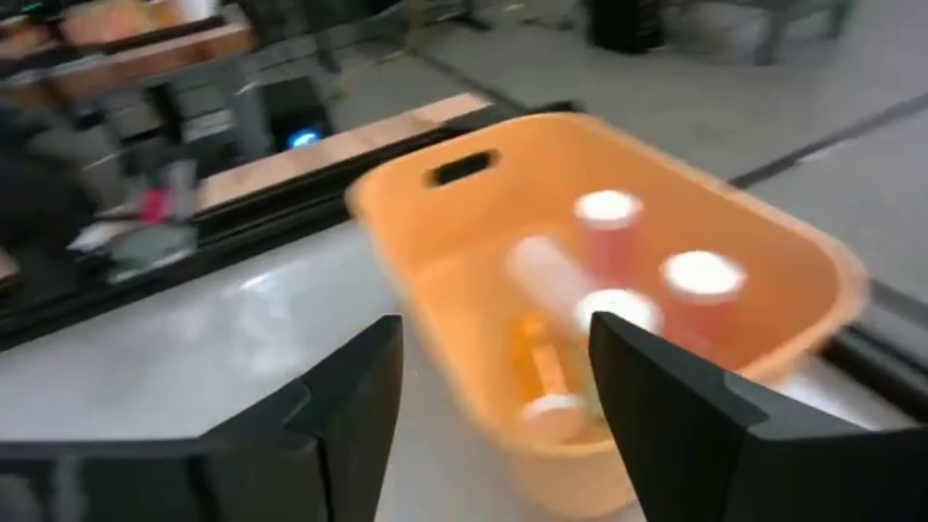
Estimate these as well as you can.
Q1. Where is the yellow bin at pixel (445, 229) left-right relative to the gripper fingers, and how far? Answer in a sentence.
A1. In the left-right direction, the yellow bin is displaced from the claw by 2.1cm left.

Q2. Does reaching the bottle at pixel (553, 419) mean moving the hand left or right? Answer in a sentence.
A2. Relative to my fingers, the bottle at pixel (553, 419) is on my right.

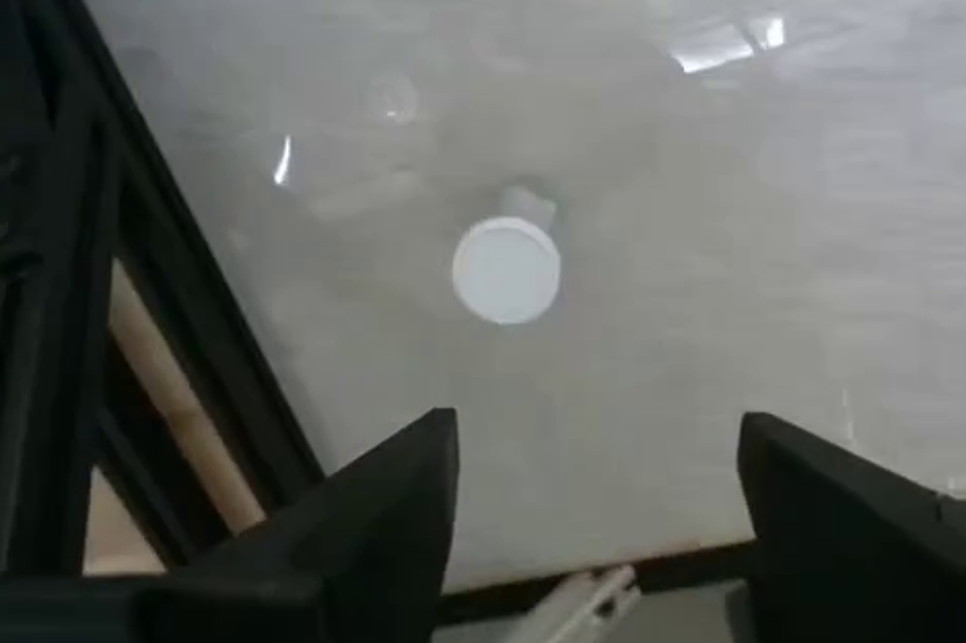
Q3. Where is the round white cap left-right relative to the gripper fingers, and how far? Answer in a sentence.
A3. In the left-right direction, the round white cap is displaced from the claw by 1.9cm left.

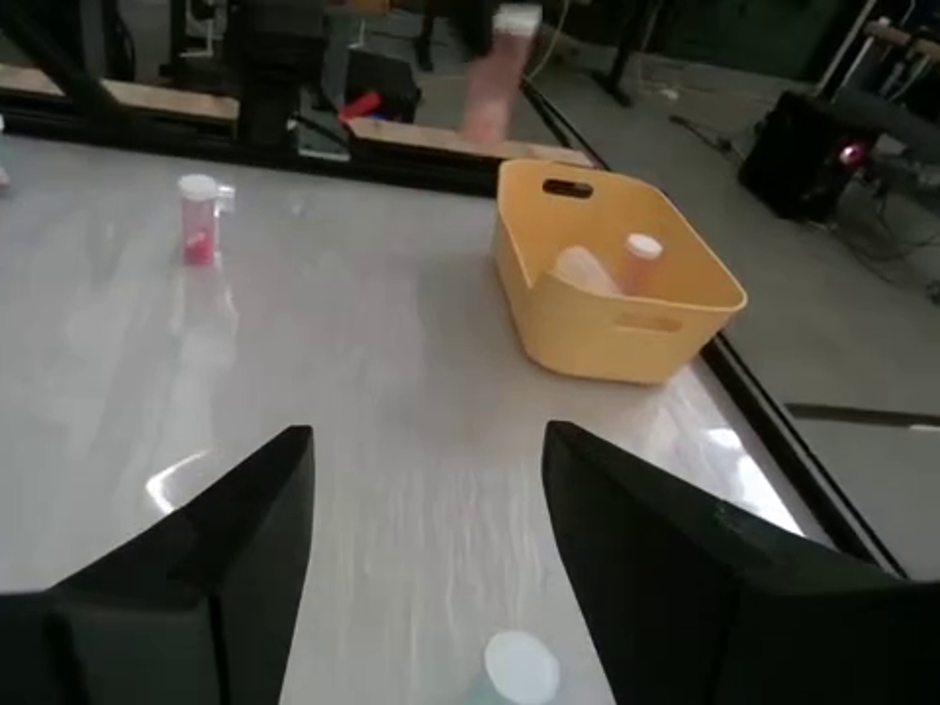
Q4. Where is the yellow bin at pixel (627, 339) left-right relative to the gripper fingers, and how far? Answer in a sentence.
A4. In the left-right direction, the yellow bin is displaced from the claw by 14.9cm right.

